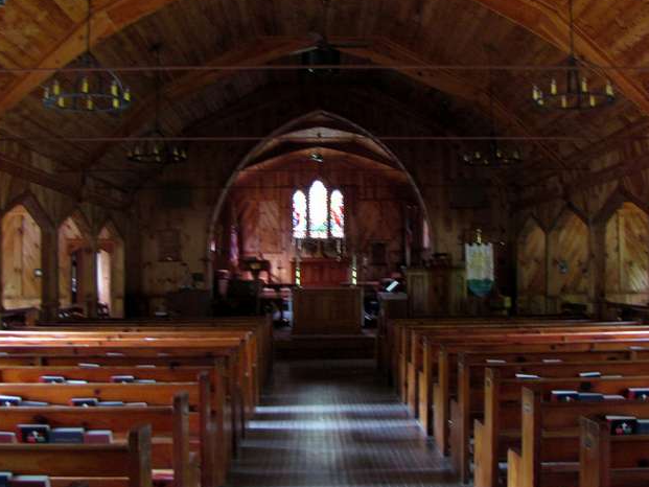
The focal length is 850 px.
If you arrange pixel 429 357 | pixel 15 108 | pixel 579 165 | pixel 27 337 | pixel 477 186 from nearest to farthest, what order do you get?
pixel 429 357, pixel 27 337, pixel 15 108, pixel 579 165, pixel 477 186

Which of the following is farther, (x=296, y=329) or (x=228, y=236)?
(x=228, y=236)

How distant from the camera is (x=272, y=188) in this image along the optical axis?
2901 cm

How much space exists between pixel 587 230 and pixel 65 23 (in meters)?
10.7

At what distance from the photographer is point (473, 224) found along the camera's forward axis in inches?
829

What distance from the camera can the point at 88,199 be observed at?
57.3 ft

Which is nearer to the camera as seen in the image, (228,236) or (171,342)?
(171,342)

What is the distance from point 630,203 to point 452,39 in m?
4.30

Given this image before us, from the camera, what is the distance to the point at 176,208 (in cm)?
2107

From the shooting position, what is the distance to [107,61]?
1394cm

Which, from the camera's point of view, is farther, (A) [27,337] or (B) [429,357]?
(A) [27,337]

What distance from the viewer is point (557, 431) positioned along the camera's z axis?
16.0 ft

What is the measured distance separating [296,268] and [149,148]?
7564mm

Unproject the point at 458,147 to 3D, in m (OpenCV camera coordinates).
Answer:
(3.32, -2.36, 21.02)

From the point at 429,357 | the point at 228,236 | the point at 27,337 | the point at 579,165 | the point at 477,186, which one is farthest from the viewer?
the point at 228,236

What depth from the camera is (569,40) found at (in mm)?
11308

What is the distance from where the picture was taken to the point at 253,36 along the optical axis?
54.1 ft

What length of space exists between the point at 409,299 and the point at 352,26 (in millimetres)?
5740

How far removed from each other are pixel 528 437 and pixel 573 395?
84 centimetres

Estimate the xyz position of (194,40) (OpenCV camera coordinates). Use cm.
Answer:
(-233, -365, 1546)

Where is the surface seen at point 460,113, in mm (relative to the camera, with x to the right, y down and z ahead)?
(3159, -3015, 19719)

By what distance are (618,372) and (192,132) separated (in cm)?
1599

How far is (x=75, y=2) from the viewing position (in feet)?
35.2
